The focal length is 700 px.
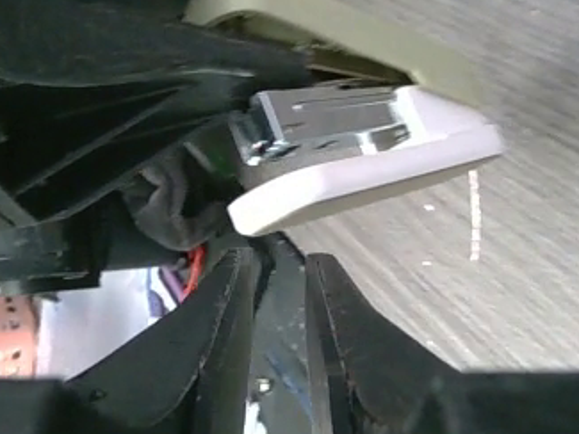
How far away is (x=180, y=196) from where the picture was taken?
387 millimetres

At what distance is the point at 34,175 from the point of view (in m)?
0.150

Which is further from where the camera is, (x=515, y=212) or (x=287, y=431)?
(x=287, y=431)

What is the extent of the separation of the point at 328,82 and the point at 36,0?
9.2cm

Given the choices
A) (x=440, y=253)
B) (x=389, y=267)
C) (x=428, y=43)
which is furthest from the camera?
(x=389, y=267)

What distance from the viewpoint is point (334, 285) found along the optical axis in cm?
12.1

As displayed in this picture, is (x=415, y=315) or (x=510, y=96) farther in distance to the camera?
(x=415, y=315)

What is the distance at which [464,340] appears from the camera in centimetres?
27.7

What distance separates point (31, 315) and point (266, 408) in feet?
1.772

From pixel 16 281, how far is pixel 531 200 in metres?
0.266

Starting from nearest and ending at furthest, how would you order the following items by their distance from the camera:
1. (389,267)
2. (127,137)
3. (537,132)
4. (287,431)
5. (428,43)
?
(127,137), (428,43), (537,132), (389,267), (287,431)

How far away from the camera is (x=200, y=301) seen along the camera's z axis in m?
0.112

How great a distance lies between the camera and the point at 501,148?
0.735 feet

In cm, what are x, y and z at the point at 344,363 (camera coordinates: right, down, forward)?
(0.7, 1.8, 8.8)

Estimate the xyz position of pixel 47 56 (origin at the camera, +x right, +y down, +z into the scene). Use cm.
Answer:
(-4.1, -2.7, 11.6)

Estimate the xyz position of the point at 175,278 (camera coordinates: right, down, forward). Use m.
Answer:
(-0.080, 0.043, 0.496)

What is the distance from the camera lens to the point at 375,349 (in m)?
0.092

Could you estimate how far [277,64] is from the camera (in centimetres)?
17.1

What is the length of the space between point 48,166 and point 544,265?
17.1 centimetres

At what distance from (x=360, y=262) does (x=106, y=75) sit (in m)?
0.218

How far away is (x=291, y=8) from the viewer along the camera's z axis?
0.176 m

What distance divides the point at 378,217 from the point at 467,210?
0.053 metres

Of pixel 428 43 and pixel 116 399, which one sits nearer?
pixel 116 399
